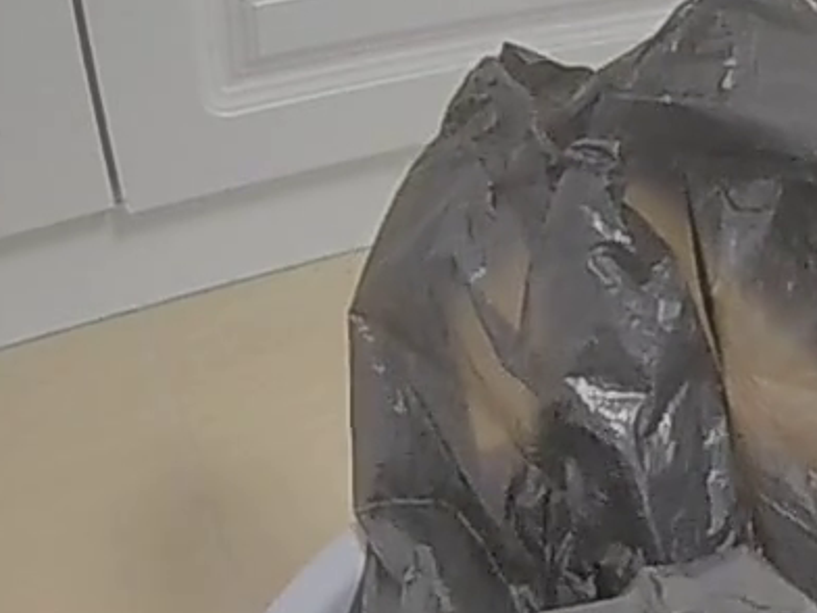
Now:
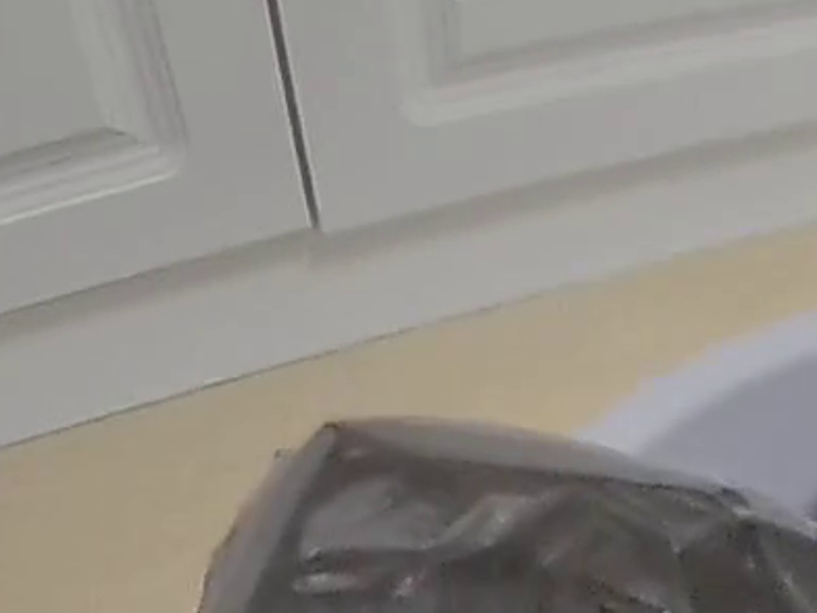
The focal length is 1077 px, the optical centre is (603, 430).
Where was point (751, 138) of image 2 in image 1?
hidden
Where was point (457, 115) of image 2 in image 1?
[254, 106]
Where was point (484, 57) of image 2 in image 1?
[280, 55]
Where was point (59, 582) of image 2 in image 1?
out of view
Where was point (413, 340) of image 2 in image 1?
[211, 302]
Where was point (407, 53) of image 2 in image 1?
[207, 52]
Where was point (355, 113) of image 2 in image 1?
[156, 106]
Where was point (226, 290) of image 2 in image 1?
[33, 262]
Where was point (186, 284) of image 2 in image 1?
out of view
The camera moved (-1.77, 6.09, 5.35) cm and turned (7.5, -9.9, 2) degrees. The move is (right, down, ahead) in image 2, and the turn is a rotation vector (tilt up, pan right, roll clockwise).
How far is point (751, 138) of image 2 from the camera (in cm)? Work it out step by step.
Same point in image 1: hidden, so can't triangulate
Estimated depth ≈ 57.4 cm
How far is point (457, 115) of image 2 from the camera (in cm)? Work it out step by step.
Same point in image 1: (254, 106)
Lens distortion: too large to triangulate
Estimated depth ≈ 49.0 cm
